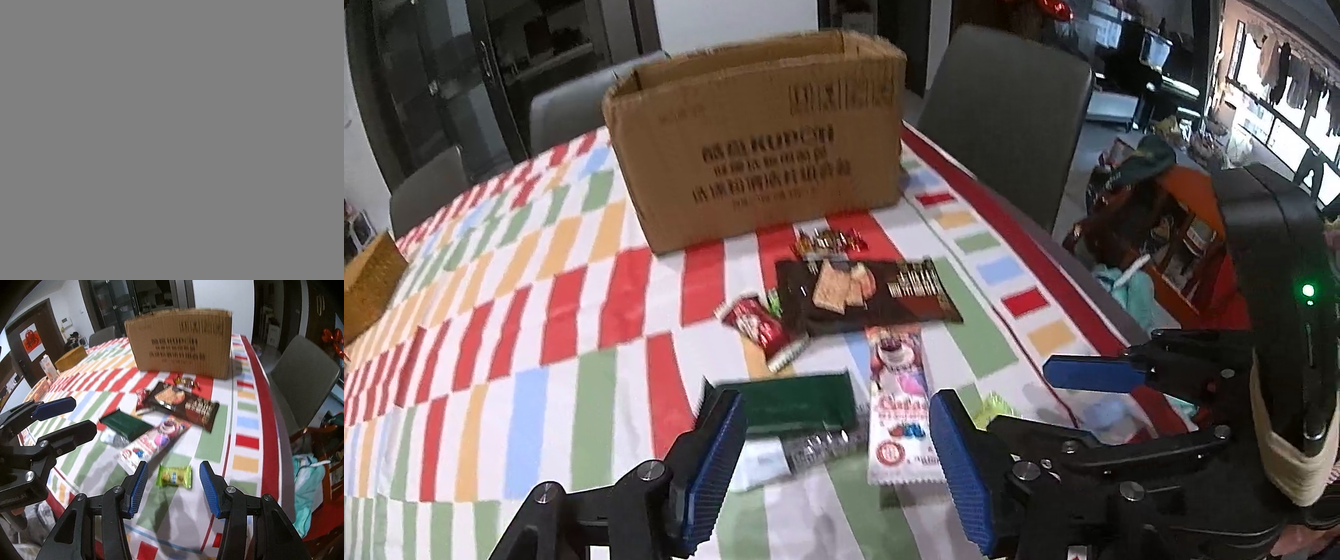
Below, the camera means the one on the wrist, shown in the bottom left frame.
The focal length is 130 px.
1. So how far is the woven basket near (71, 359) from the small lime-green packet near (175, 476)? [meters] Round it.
~0.88m.
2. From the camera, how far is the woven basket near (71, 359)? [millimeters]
~540mm.
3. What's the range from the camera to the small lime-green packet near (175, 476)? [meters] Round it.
~0.15m.
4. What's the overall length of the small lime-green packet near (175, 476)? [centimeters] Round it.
~4cm.
